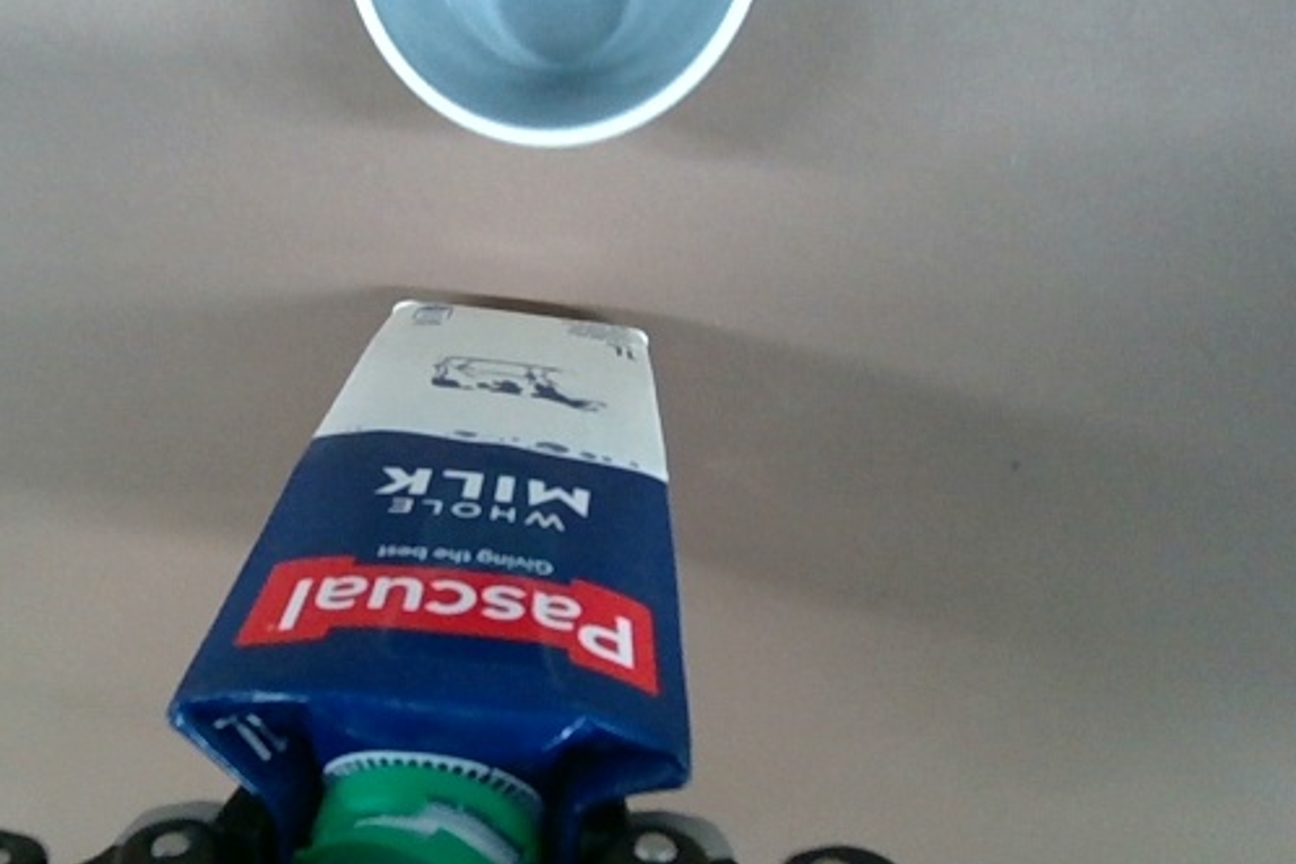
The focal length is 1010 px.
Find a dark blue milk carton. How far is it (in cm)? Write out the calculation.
Location: (438, 667)
Endpoints: (191, 667), (683, 667)
Size in pixels = 683 - 191 = 492 px
True size ≈ 6.1 cm
Depth = focal length × true size / size in pixels = 1010 × 6.1 / 492 = 12.5 cm
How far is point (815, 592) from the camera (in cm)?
35.7
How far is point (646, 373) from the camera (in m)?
0.219
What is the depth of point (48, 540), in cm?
37.4
